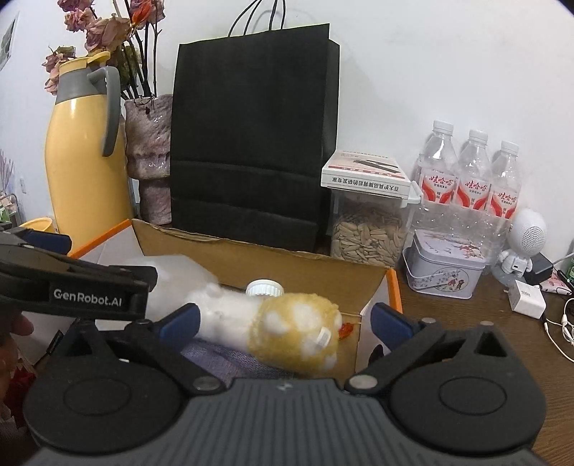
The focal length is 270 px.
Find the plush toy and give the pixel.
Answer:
(287, 330)

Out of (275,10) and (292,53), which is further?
(275,10)

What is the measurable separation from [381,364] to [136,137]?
467 millimetres

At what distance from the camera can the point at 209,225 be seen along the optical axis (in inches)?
16.46

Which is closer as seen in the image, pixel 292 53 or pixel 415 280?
pixel 292 53

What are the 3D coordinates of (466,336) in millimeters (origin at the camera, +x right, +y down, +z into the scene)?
(62, 33, 73)

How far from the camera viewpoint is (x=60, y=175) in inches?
10.49

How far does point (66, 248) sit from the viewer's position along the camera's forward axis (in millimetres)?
184

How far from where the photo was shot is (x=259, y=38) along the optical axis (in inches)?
11.19

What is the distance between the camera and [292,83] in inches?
11.48

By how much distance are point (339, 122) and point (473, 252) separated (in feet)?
0.935

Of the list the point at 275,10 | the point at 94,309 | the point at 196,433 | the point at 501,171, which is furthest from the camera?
the point at 275,10

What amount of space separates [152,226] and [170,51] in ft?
1.288

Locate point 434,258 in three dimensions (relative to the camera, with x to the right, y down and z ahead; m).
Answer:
(0.188, 0.024, 0.302)

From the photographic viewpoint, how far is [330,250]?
1.246 ft

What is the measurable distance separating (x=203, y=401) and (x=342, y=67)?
450 mm

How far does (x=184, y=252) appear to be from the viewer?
1.002 ft

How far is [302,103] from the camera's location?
0.974 feet
